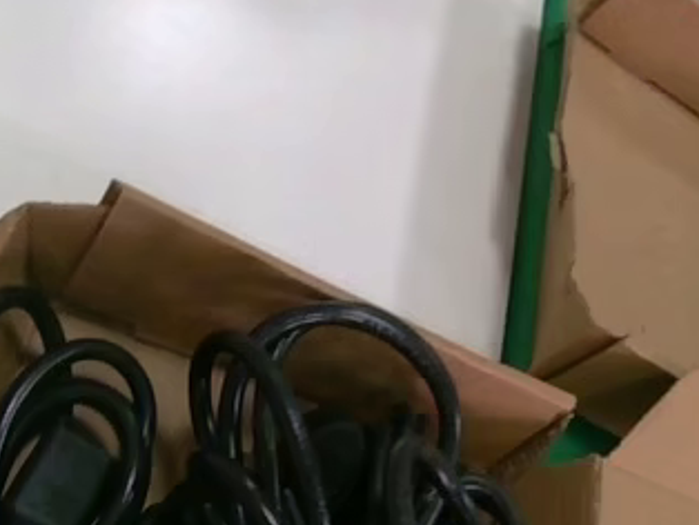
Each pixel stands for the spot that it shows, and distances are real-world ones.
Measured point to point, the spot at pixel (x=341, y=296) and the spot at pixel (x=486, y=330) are 12.2 centimetres apart.
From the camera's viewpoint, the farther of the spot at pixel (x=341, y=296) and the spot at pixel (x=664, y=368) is the spot at pixel (x=664, y=368).
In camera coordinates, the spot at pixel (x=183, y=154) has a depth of 34.6 centimetres.
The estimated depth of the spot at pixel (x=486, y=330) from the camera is 37.9 centimetres.
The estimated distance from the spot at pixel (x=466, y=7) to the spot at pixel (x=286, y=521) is 33.4 centimetres.
